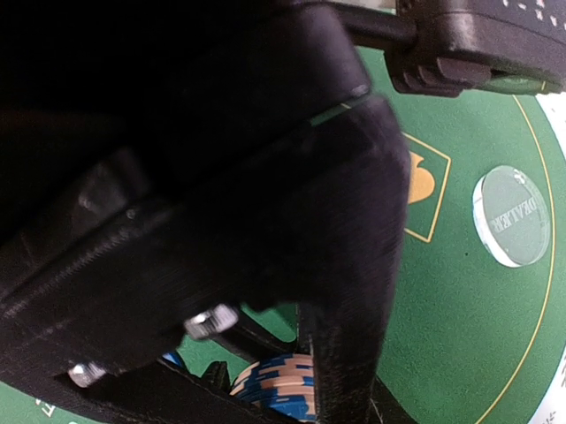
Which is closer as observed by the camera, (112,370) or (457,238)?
(112,370)

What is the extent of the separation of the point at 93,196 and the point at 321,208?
2.2 cm

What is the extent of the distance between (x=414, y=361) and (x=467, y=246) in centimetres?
6.4

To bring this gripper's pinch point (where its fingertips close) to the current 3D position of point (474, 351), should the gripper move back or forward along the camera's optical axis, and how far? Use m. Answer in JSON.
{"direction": "forward", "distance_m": 0.026}

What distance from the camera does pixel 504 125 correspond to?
6.38 inches

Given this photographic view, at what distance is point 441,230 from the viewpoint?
0.450 ft

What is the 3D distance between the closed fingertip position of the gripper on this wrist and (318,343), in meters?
0.06

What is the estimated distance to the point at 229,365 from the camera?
113 millimetres

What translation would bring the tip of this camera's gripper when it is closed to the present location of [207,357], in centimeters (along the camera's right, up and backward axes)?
(-3.4, -1.0, -2.1)

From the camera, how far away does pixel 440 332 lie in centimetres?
12.2

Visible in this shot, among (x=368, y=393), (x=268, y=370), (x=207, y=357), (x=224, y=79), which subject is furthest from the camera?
(x=207, y=357)

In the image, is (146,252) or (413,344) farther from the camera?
(413,344)

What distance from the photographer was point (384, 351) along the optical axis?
0.390 feet

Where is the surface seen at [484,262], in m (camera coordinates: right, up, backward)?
(0.105, -0.028, -0.133)

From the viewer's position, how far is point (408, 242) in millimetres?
135

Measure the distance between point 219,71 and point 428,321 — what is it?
139 mm

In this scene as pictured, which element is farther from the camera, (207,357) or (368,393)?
(207,357)

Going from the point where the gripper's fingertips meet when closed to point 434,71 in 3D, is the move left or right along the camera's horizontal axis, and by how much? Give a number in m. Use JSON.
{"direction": "right", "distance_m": 0.029}

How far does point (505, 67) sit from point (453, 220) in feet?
0.36

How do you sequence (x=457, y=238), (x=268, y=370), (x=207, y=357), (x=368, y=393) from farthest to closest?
(x=457, y=238)
(x=207, y=357)
(x=268, y=370)
(x=368, y=393)

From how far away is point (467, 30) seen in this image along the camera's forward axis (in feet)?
0.12

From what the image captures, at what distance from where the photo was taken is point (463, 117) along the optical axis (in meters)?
0.16

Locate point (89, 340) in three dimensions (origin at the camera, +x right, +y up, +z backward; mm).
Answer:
(-24, -16, -30)

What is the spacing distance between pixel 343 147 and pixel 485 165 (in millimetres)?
171

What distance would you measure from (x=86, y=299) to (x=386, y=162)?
0.115 feet

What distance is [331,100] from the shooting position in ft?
0.08

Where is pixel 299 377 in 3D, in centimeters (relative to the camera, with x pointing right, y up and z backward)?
(0.4, -4.5, -7.3)
